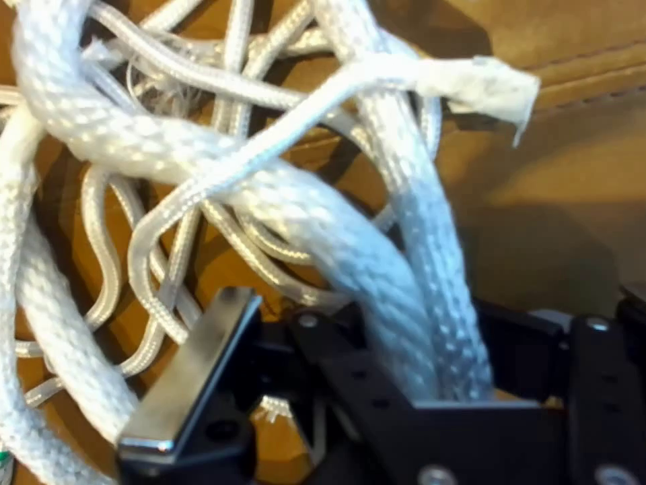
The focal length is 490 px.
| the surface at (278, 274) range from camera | 16 centimeters |
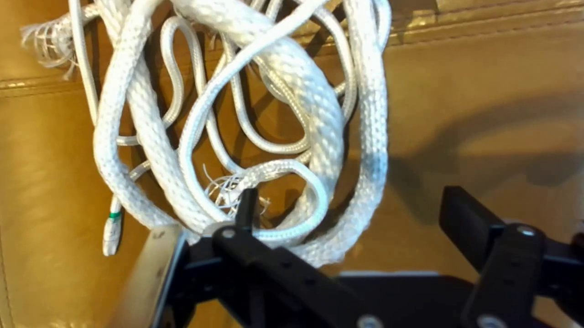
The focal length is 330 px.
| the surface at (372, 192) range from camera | 18 centimeters |
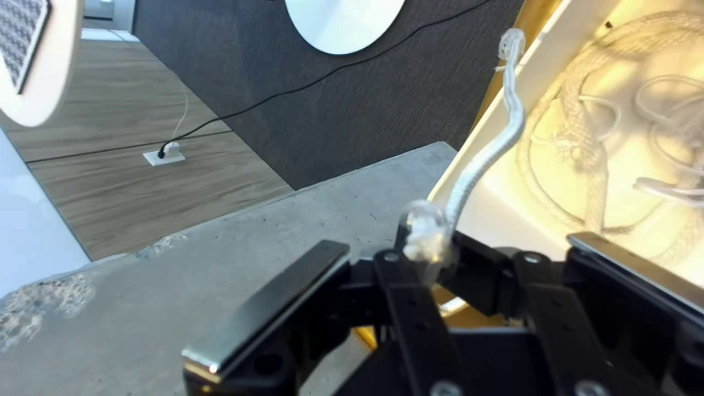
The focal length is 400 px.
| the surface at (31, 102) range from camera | 76 centimeters |
